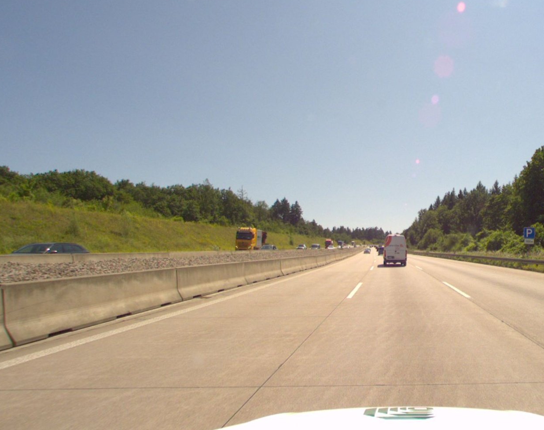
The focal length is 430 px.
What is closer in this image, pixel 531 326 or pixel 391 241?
pixel 531 326

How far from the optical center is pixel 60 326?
30.7 ft

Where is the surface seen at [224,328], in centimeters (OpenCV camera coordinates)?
(-82, 221, 880)

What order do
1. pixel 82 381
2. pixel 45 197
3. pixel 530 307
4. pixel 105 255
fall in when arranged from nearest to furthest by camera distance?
pixel 82 381
pixel 530 307
pixel 105 255
pixel 45 197

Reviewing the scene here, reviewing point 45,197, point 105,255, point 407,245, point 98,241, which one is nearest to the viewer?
point 105,255

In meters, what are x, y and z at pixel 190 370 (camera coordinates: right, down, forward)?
(-0.95, 1.97, 5.83)

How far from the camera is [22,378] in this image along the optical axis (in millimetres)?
6221

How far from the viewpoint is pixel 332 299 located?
1298 cm

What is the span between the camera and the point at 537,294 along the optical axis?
11.8 meters

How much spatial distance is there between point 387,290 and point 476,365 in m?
10.4

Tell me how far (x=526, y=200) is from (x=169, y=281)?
225 feet

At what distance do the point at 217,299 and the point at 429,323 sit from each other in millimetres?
8041

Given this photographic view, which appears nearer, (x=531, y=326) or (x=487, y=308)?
(x=531, y=326)

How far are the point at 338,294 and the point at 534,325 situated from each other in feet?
25.4

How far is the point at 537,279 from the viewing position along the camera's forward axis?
17.0 meters

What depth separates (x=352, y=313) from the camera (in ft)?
32.7

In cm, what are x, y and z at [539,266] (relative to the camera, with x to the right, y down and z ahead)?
(1683, 314, 2361)

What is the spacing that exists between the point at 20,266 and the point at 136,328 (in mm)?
5135

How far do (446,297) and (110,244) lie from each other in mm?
48714

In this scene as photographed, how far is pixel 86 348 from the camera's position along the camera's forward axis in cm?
789

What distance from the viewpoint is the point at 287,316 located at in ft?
32.7

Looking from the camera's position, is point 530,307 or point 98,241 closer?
point 530,307

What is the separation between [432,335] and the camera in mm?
6851
